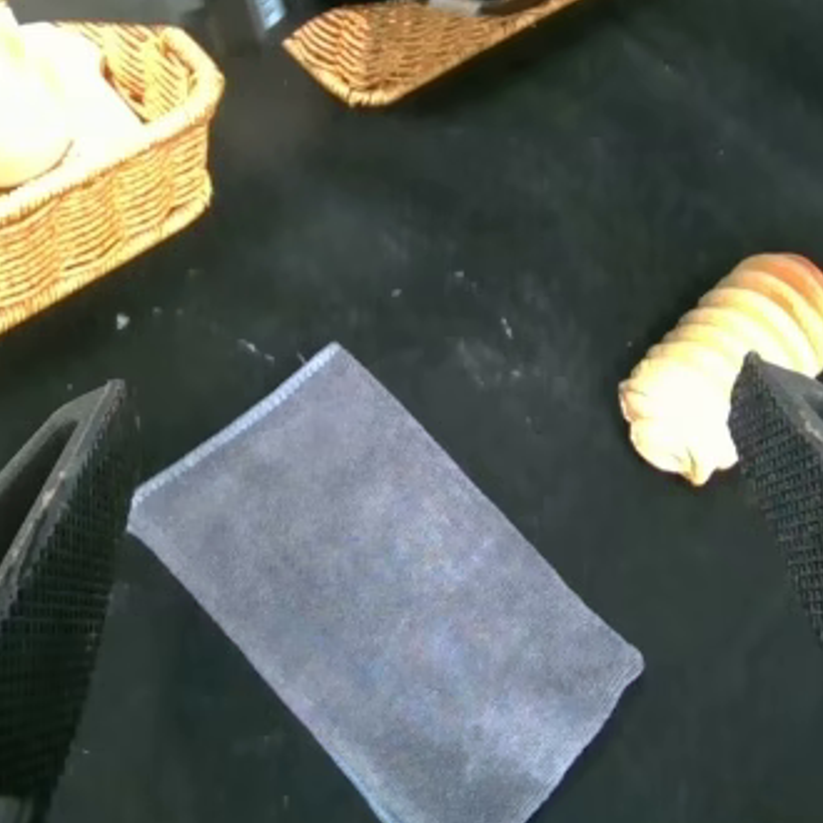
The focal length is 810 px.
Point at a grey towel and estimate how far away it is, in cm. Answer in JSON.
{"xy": [385, 602], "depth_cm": 29.8}
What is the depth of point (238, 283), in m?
0.361
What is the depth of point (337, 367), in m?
0.341
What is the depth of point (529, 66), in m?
0.477
